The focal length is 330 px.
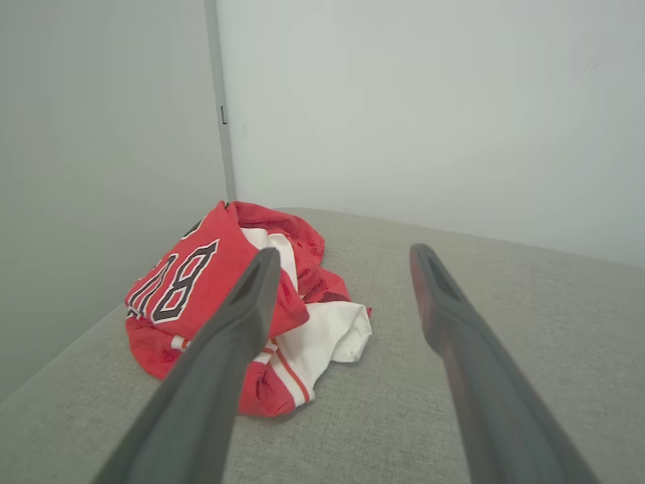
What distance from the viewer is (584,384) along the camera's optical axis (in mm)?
232

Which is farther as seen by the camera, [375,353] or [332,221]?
[332,221]

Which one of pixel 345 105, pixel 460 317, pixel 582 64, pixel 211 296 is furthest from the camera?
pixel 345 105

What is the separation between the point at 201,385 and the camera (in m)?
0.07

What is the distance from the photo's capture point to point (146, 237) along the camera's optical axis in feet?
1.93

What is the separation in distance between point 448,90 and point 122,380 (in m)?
0.59

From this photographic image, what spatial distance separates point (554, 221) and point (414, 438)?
537 mm

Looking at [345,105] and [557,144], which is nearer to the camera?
[557,144]

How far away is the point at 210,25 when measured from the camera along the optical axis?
61.4 cm

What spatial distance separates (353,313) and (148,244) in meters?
0.46

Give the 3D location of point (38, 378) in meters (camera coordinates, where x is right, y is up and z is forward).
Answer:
(-0.223, -0.107, 0.278)

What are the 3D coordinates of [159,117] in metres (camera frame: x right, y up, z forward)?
(-0.265, 0.202, 0.561)

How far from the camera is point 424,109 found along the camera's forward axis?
56.9 cm

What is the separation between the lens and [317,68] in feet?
1.99

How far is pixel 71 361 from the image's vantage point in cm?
29.1

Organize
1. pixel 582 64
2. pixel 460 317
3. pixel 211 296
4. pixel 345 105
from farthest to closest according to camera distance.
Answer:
1. pixel 345 105
2. pixel 582 64
3. pixel 211 296
4. pixel 460 317

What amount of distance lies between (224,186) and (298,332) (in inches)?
22.24

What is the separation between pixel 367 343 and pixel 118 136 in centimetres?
46.3

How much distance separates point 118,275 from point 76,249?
88 millimetres

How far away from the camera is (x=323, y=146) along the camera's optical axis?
67.3 cm

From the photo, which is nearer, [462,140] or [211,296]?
[211,296]

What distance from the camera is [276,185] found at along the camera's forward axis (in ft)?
2.50

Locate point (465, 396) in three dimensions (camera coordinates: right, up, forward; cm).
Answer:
(2.8, -3.1, 6.3)
